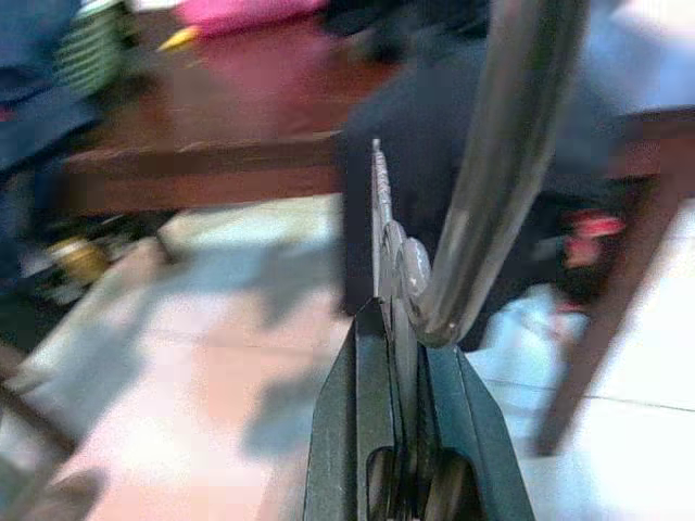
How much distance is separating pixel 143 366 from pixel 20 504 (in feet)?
1.009

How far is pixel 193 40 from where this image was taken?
2.141 ft

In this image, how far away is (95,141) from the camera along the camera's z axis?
1.282 ft

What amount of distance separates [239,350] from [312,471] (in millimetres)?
967

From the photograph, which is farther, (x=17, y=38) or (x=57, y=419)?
(x=57, y=419)

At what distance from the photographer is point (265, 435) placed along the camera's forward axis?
831 millimetres

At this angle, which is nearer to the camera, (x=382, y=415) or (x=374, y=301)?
(x=382, y=415)

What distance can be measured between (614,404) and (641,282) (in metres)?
0.464

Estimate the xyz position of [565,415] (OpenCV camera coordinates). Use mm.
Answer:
(306, 228, 616)

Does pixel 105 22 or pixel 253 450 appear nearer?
pixel 105 22

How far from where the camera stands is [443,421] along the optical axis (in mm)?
68

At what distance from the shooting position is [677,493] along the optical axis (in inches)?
27.25

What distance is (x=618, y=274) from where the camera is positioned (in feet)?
1.548

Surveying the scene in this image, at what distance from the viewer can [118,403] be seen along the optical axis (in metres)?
0.911

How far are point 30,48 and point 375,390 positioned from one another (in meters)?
0.417

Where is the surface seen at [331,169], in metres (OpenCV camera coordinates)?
(-0.016, -0.071, 0.365)

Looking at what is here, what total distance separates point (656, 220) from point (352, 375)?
1.457 ft

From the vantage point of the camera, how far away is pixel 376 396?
7.3 cm

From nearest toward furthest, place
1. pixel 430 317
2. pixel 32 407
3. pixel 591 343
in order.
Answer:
pixel 430 317
pixel 591 343
pixel 32 407

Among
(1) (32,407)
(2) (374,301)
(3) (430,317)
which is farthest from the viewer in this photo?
(1) (32,407)

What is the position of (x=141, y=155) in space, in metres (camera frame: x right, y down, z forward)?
(-0.180, -0.086, 0.372)

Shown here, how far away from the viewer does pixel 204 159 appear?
37.1cm

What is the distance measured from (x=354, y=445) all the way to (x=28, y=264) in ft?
1.501
